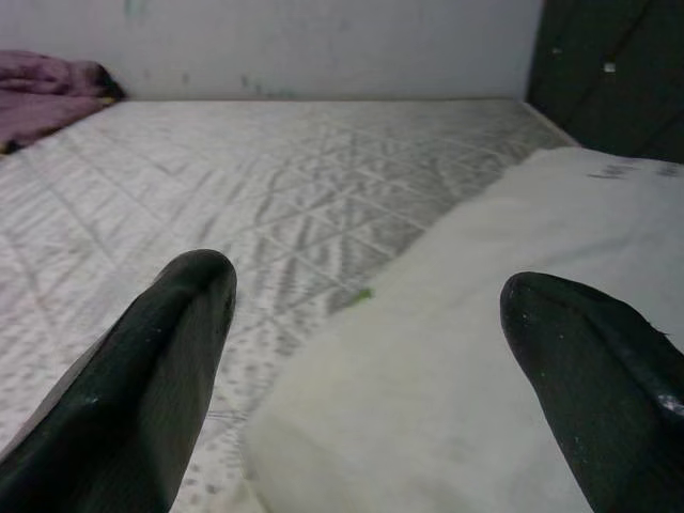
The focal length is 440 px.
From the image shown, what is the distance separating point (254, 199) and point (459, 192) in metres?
0.350

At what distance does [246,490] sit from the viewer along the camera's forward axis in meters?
0.323

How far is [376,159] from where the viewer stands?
34.58 inches

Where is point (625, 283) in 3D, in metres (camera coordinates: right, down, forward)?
(0.171, 0.016, 0.262)

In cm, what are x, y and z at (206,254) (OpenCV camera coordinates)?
(-3.0, -0.1, 9.6)

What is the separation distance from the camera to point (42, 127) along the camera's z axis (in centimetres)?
102.9

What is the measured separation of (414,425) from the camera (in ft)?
0.727

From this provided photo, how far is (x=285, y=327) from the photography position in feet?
1.543

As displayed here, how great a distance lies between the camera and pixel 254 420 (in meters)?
0.294

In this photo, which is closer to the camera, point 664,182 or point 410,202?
point 664,182

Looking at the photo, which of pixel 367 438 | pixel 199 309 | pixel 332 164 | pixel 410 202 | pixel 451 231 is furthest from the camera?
pixel 332 164

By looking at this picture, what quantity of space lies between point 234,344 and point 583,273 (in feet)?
1.075

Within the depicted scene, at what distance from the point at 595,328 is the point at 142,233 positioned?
26.21 inches

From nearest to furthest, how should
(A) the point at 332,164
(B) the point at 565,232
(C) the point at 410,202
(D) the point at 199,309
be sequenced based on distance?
(D) the point at 199,309
(B) the point at 565,232
(C) the point at 410,202
(A) the point at 332,164

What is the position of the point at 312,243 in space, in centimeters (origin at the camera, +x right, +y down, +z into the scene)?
(-4.5, -2.0, 61.5)

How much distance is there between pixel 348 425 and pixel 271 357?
20.8cm

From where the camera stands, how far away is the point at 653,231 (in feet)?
1.009

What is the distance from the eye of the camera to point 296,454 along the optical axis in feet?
0.837

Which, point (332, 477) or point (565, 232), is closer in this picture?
point (332, 477)

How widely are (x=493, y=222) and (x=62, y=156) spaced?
0.935 meters

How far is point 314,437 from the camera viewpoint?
0.820ft

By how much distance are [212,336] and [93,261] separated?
0.583m
